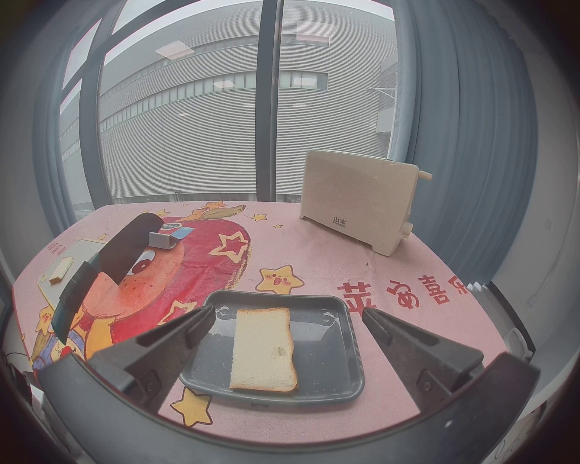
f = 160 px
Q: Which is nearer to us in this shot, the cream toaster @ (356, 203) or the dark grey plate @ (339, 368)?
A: Should be the dark grey plate.
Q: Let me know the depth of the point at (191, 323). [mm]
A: Looks like 68 millimetres.
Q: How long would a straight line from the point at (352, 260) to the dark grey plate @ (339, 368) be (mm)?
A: That's roughly 170 millimetres.
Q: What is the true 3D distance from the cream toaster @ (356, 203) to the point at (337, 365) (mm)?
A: Roughly 247 millimetres.
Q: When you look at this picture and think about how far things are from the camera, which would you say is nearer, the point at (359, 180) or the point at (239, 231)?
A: The point at (359, 180), by the look of it.
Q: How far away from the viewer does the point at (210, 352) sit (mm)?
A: Approximately 116 millimetres.
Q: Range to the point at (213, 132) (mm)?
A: About 701 millimetres from the camera.
